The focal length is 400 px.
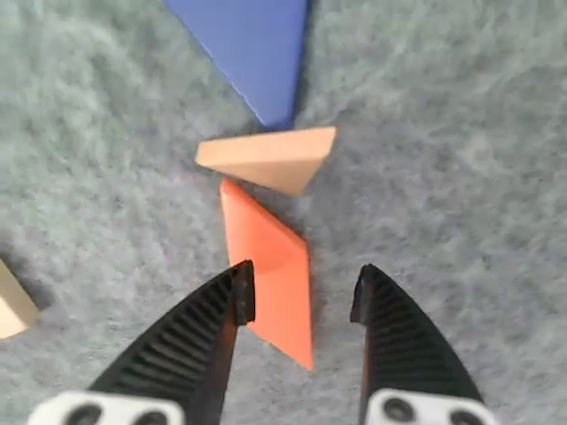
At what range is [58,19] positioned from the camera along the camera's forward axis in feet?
0.363

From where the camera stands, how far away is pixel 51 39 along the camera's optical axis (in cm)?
11.2

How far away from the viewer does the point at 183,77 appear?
0.383 feet

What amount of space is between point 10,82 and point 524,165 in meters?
0.158

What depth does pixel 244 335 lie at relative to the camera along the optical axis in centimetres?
14.9

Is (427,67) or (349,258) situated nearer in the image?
(427,67)

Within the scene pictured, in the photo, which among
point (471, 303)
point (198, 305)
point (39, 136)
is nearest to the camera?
point (198, 305)

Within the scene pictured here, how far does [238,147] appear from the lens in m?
0.114

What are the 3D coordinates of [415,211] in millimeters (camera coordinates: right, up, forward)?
(41, 1, 132)

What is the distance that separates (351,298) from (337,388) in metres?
0.041

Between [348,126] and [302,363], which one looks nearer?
[348,126]

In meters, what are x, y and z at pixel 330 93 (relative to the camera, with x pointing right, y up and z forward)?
(0.011, 0.035, 0.118)

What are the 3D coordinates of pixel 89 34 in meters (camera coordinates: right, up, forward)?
(-0.057, 0.050, 0.112)

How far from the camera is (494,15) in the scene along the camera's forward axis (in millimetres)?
111

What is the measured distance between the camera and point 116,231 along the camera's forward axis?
0.134m

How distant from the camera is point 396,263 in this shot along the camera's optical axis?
139 millimetres

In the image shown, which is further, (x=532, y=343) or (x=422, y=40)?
(x=532, y=343)

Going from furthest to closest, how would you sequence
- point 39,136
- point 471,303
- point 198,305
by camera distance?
point 471,303 > point 39,136 > point 198,305

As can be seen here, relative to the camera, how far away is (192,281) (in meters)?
0.141

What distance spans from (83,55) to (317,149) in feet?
0.244

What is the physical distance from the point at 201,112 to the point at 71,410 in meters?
0.083

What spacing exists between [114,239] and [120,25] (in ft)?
0.219

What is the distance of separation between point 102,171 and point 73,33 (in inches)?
1.57
